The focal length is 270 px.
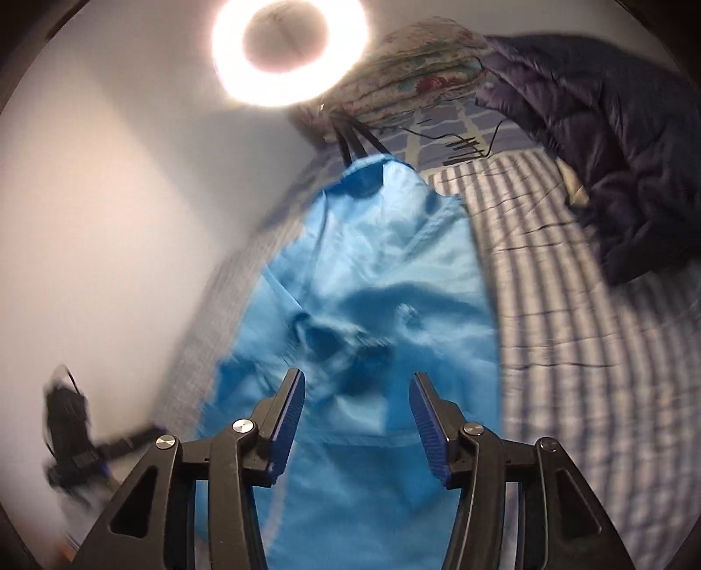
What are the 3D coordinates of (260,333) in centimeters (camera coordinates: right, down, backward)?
(-11.5, 4.1, -32.2)

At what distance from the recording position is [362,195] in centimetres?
40.5

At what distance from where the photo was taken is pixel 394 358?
205 millimetres

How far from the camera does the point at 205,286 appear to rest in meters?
0.557

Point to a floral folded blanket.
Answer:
(417, 74)

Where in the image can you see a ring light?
[289, 48]

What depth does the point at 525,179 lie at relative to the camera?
0.883 ft

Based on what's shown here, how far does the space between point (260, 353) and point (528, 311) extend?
282mm

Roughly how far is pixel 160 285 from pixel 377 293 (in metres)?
0.478

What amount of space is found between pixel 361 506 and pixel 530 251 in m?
0.257

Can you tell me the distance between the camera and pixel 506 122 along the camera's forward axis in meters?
0.406

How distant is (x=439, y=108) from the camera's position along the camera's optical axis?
640 millimetres

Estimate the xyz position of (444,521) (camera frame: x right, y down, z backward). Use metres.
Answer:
(0.054, 0.129, -0.110)

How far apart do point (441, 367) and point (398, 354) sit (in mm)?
37

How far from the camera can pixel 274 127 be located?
0.746m

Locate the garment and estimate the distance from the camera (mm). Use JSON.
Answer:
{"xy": [385, 279], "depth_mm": 252}

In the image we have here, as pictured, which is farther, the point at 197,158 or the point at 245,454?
the point at 197,158

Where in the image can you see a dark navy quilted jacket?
(614, 144)

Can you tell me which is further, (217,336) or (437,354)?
(217,336)

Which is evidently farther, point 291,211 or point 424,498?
point 291,211

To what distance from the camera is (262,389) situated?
26.5cm
